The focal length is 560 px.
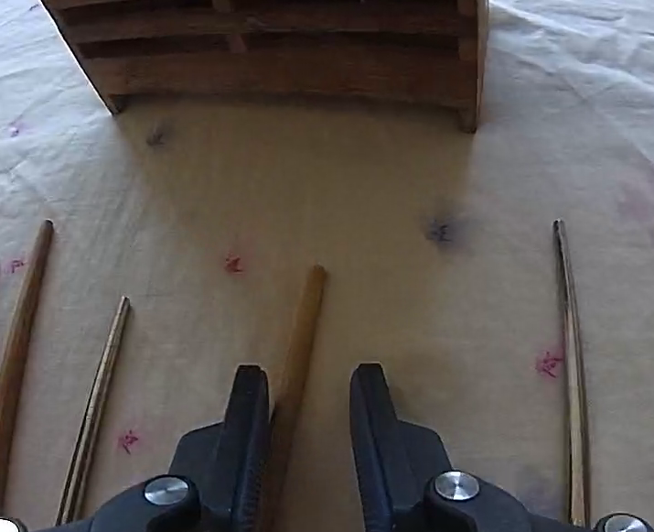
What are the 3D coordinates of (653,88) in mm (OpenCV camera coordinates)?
(112, -59, 162)

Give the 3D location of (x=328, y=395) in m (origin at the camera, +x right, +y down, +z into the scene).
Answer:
(0.001, 0.030, 0.130)

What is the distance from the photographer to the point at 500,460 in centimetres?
11.5

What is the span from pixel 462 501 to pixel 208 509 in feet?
0.120

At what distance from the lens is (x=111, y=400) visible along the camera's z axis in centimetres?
13.8

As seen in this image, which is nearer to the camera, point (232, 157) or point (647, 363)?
point (647, 363)

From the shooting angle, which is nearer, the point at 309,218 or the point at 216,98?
the point at 309,218

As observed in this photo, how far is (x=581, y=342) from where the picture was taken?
0.125m

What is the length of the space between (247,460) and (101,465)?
0.063m

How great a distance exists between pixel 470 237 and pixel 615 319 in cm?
4.4

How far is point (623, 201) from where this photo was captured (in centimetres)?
14.3

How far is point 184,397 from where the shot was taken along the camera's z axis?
0.136m

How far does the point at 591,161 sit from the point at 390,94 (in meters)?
0.064

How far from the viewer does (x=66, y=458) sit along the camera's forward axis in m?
0.131

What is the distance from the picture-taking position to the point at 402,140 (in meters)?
0.168

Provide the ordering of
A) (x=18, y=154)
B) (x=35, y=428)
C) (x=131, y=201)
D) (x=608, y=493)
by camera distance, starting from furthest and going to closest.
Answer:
1. (x=18, y=154)
2. (x=131, y=201)
3. (x=35, y=428)
4. (x=608, y=493)

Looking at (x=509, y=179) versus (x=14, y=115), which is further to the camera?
(x=14, y=115)

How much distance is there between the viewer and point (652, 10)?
184 millimetres

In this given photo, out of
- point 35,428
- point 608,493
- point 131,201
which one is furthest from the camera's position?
point 131,201

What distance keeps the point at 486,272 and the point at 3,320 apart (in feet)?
0.476

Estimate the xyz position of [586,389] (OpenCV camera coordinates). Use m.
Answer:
(0.060, 0.029, 0.119)

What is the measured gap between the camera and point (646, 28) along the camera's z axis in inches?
7.03

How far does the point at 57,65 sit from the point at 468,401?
23.1 centimetres
